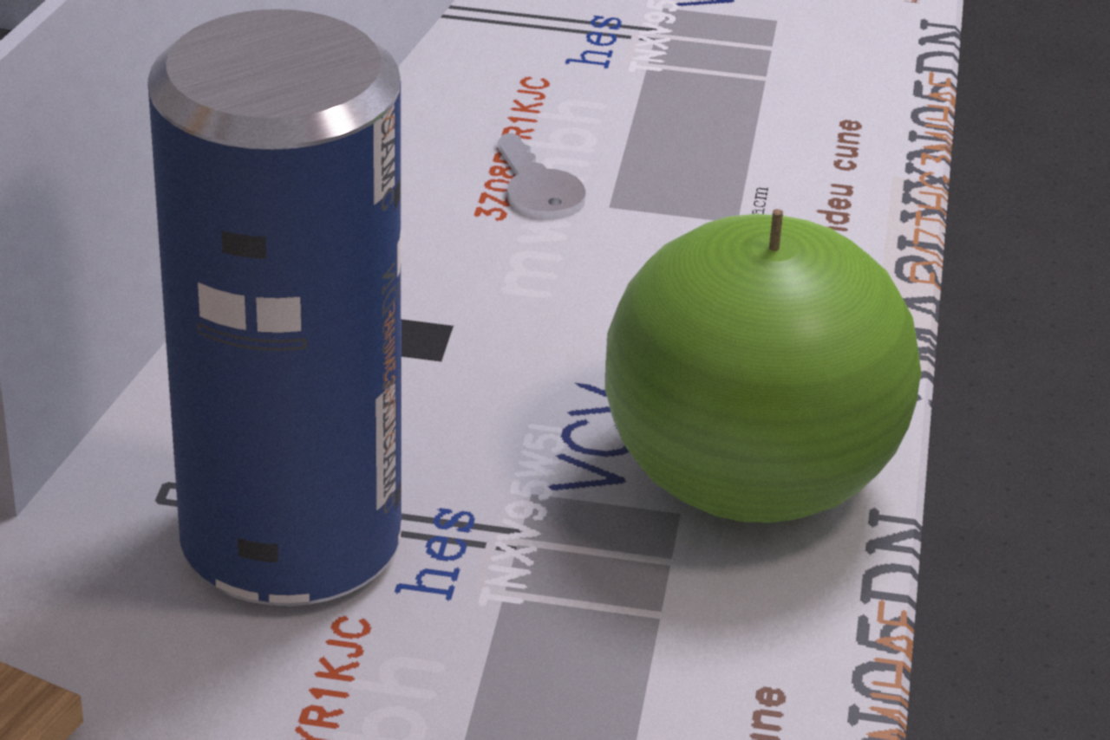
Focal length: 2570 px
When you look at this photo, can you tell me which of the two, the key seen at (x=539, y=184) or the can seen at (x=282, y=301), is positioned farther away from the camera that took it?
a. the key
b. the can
a

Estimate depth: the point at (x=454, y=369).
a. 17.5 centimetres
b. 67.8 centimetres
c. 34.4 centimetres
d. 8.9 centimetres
b

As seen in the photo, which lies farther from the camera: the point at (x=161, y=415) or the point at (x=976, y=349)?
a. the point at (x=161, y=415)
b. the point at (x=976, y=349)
b

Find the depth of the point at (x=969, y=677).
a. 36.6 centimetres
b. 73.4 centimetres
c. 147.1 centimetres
c

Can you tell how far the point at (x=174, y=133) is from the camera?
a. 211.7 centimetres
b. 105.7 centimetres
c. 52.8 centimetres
c

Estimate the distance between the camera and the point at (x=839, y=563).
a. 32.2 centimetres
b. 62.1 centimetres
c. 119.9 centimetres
b

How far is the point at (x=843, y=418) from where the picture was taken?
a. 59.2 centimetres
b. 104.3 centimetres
a

